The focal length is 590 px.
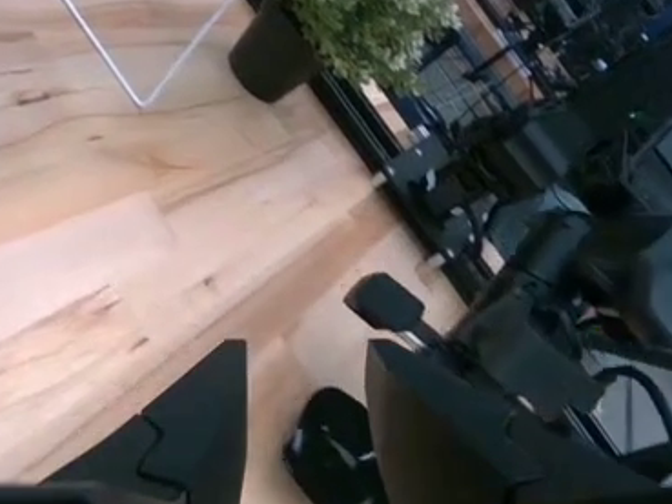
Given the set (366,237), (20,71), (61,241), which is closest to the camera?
(61,241)

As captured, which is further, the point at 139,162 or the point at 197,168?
the point at 197,168

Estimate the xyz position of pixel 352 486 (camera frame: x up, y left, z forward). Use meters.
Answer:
(-0.135, -0.009, 0.339)

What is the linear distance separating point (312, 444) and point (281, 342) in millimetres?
86

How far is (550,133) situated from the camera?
0.583 meters

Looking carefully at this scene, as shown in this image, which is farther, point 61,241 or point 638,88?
point 638,88

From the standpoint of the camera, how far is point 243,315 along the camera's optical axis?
0.397m

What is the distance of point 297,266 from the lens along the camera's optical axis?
47.5cm

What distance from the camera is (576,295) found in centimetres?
36.2

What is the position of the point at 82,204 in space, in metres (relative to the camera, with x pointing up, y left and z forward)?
(0.029, 0.153, 0.341)

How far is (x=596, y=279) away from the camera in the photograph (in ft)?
1.127

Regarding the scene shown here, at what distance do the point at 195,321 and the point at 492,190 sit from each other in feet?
1.269

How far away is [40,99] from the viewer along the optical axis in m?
0.358

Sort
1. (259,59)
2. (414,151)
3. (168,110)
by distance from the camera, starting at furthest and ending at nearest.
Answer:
1. (414,151)
2. (259,59)
3. (168,110)

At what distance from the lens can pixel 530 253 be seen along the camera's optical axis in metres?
0.370

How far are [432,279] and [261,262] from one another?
0.259 meters

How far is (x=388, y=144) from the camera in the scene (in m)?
0.718

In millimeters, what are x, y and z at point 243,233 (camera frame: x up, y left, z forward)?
(14, 71, 444)

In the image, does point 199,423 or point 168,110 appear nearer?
point 199,423

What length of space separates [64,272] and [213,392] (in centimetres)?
26.4

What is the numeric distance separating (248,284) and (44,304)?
0.517ft

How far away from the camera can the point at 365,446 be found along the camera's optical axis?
1.181 ft

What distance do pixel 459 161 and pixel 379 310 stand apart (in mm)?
317
